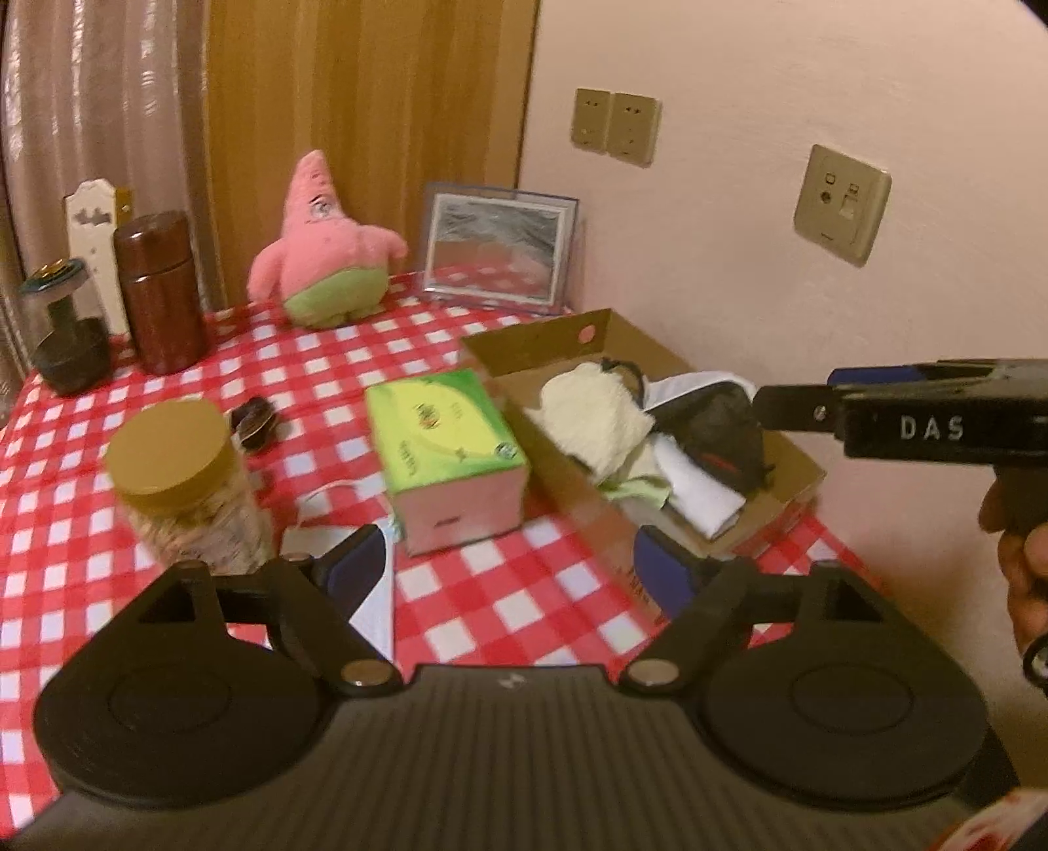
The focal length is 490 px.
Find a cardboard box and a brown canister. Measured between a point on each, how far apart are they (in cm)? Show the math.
Cardboard box: at (452, 459), depth ≈ 34.2 cm
Brown canister: at (154, 252), depth ≈ 44.6 cm
Gap in the image plane ≈ 44.7 cm
Depth gap = 44.6 - 34.2 = 10.4 cm
Straight-line distance = √(gap in the image plane² + depth gap²) = √(44.7² + 10.4²) = 45.9 cm
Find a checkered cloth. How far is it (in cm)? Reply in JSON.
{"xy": [522, 598], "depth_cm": 35.1}
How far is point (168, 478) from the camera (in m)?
0.234
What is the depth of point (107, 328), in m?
0.498
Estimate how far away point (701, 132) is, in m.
0.453
